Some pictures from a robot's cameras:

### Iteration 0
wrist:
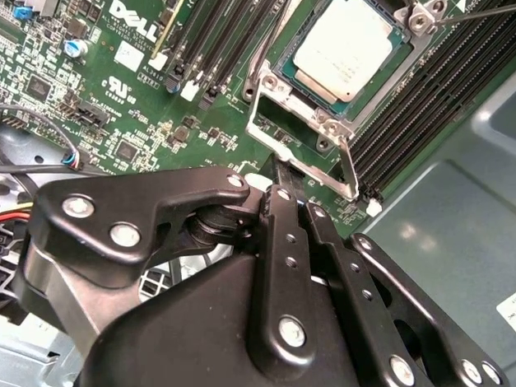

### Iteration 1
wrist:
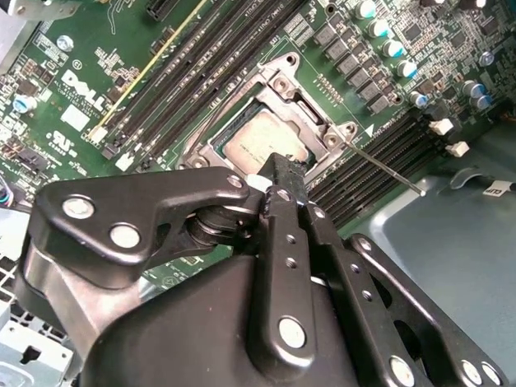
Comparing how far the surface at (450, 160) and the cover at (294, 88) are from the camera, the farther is the surface at (450, 160).
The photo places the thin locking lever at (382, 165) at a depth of 8.3 inches.
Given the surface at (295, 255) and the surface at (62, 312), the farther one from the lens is the surface at (295, 255).
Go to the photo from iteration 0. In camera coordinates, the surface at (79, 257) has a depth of 2.6 inches.
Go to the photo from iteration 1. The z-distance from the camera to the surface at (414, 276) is 7.2 inches.
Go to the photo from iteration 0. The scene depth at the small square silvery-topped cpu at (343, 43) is 6.7 inches.
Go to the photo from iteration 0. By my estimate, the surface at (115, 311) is 2.6 inches from the camera.
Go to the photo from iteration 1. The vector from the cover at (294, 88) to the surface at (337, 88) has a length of 1.0 inches.
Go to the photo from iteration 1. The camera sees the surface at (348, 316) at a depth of 3.2 inches.
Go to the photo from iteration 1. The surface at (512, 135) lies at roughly 7.5 inches from the camera.
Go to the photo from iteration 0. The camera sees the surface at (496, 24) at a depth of 6.8 inches.
